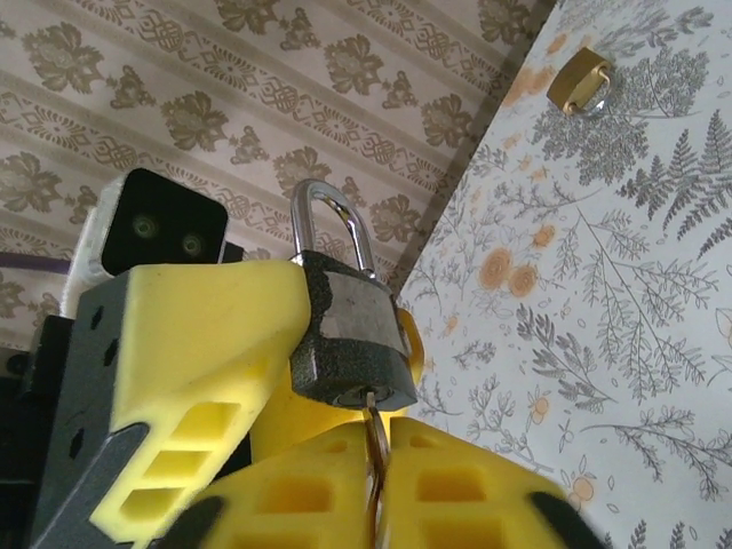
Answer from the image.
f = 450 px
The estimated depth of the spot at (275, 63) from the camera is 50.5 cm.
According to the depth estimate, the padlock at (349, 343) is 8.5 cm from the camera.
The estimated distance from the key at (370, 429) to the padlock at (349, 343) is 1.7 cm.
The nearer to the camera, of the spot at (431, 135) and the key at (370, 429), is the key at (370, 429).
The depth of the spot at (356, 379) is 8.2 cm.
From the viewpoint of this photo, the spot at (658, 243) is 26.8 cm away.
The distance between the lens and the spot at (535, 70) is 46.2 cm.
